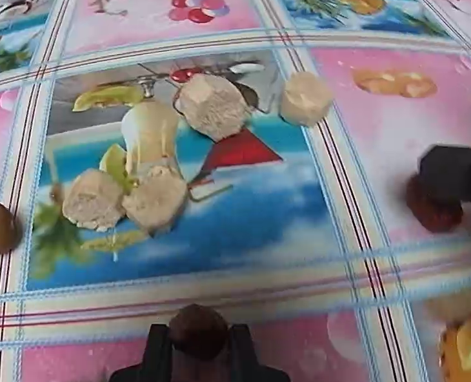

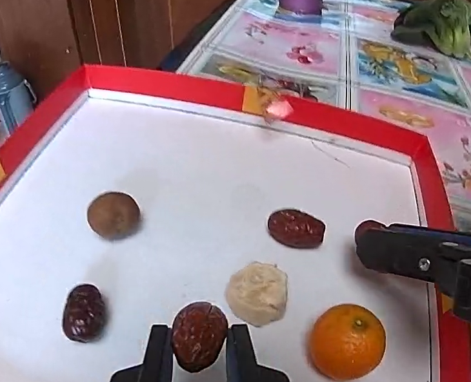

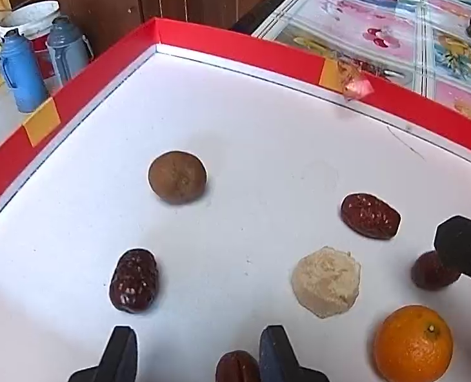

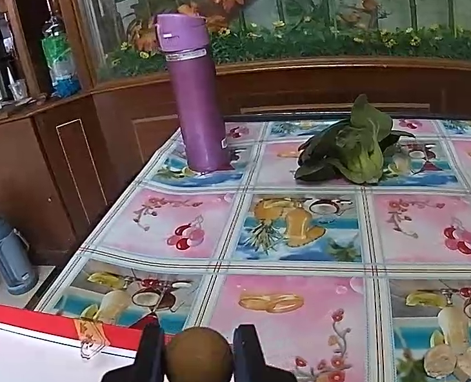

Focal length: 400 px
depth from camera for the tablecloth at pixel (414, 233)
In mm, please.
Its depth is about 378 millimeters.
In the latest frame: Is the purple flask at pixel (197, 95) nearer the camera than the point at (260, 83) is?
Yes.
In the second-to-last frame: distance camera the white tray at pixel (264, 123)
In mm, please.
Estimated at 236 millimeters.
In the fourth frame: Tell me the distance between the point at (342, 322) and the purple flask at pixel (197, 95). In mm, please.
roughly 346 millimeters
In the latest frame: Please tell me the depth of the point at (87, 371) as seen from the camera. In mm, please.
It's roughly 256 millimeters from the lens.
